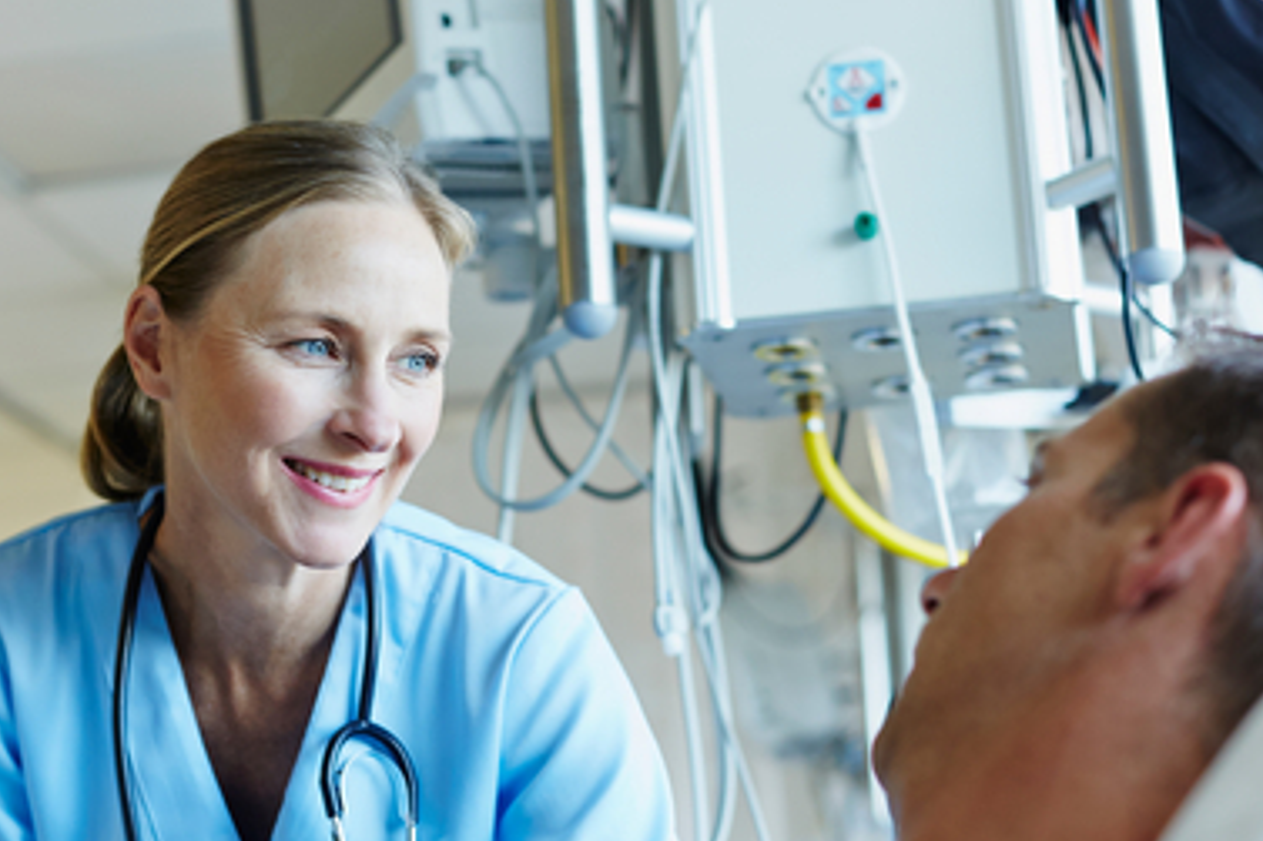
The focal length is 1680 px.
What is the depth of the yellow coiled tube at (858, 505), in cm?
157.0
